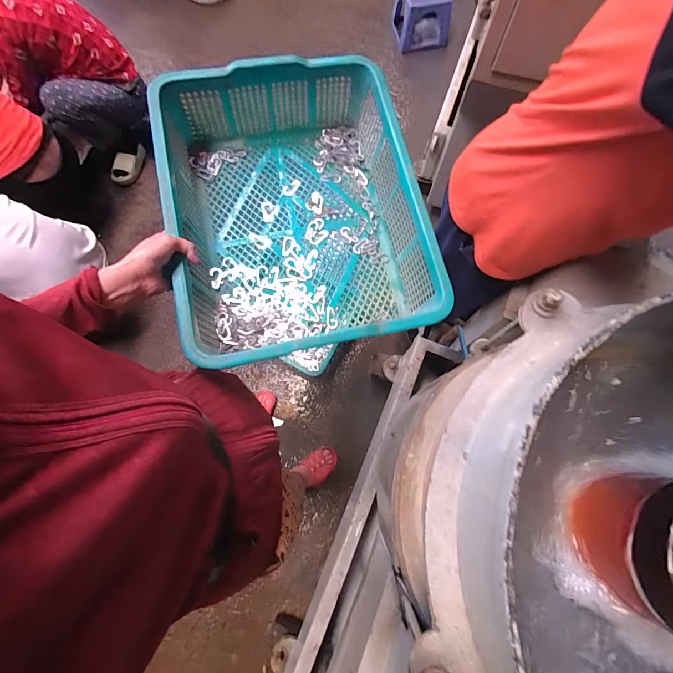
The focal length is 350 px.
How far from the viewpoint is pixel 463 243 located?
0.704 m

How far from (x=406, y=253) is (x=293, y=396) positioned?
3.029 ft

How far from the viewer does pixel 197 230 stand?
62.5cm

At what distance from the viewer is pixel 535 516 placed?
439mm

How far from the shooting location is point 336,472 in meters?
1.333

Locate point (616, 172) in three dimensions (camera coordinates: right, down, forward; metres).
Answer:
(0.340, -0.199, 0.431)

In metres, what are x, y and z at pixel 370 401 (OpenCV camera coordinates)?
(0.136, 0.257, 1.412)

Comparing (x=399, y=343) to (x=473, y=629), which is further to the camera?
(x=399, y=343)

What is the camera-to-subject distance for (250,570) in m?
0.470

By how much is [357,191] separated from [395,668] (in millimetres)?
749

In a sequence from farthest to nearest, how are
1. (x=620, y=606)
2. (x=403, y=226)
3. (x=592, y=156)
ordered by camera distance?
(x=403, y=226)
(x=592, y=156)
(x=620, y=606)

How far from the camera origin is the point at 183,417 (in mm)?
284

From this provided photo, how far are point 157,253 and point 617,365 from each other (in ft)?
2.018

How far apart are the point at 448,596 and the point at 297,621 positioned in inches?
41.11

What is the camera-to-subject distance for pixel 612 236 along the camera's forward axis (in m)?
0.518

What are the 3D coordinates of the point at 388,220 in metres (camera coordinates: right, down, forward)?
(0.094, -0.209, 0.637)

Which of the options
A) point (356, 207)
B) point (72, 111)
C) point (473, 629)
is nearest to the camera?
point (473, 629)

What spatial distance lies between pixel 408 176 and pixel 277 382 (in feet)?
3.351

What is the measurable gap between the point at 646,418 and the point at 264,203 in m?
0.661

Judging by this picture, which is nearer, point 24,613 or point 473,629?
point 24,613

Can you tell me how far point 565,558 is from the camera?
42.2 cm

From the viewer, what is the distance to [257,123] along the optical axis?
65.9cm

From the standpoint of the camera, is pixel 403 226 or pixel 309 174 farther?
pixel 309 174
